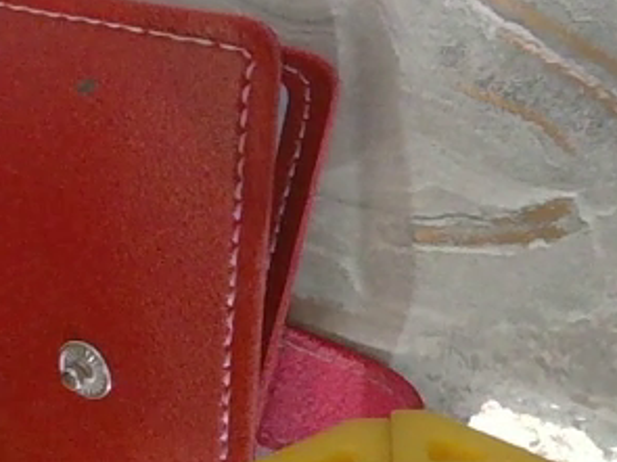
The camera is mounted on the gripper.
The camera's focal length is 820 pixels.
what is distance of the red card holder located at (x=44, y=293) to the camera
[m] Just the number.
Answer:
0.115
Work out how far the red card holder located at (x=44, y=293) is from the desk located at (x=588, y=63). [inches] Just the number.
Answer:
3.1
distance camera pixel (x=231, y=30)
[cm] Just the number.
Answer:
9.0
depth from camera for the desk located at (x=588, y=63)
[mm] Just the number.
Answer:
105
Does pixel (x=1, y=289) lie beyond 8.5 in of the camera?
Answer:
no
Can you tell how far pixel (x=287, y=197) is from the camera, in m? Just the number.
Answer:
0.110
